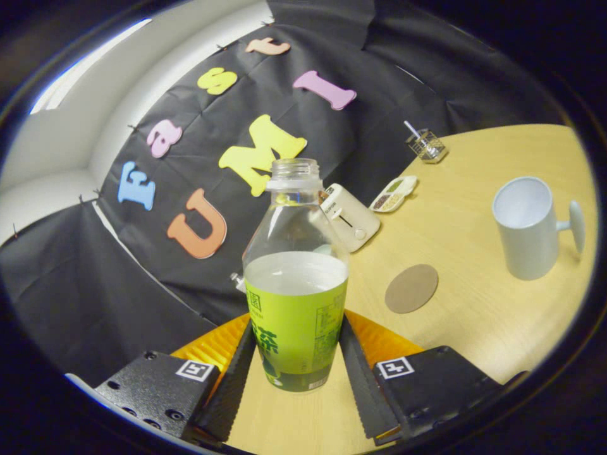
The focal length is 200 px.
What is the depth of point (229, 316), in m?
0.894
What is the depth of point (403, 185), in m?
0.600
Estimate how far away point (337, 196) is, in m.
0.505
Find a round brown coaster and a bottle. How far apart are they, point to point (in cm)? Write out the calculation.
Round brown coaster: pixel (411, 288), depth ≈ 27.6 cm
Bottle: pixel (296, 253), depth ≈ 9.9 cm
Offset across the image ≈ 20.3 cm
Depth offset = 27.6 − 9.9 = 17.7 cm
Distance = √(offset across the image² + depth offset²) = √(20.3² + 17.7²) = 26.9 cm
